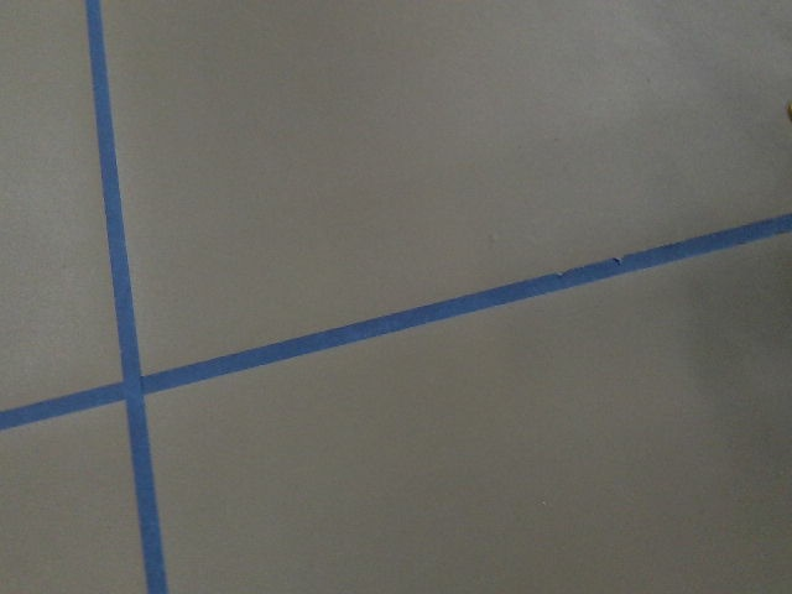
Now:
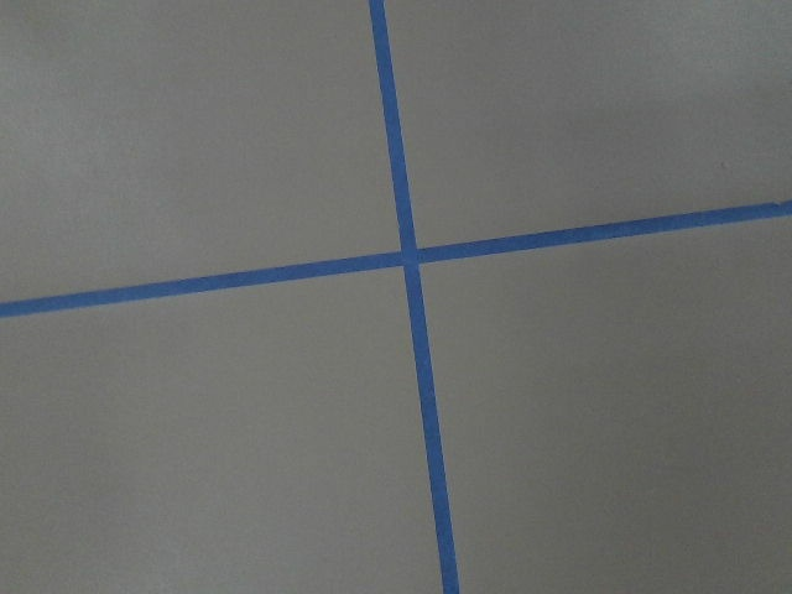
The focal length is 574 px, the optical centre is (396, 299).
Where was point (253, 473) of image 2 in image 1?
out of view
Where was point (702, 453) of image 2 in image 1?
out of view
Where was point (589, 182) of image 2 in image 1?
[340, 275]
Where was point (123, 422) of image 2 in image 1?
out of view
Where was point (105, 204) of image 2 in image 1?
out of view
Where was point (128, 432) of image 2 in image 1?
out of view
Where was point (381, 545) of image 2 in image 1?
out of view
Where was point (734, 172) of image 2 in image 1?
[505, 245]
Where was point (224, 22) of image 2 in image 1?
out of view
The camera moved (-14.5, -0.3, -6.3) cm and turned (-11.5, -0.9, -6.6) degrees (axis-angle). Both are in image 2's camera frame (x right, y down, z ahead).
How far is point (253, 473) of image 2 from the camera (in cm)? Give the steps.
Match in image 1: out of view, so can't triangulate
Depth: about 37.0 cm
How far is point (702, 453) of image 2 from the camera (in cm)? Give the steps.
Match in image 1: out of view, so can't triangulate
Depth: about 36.1 cm
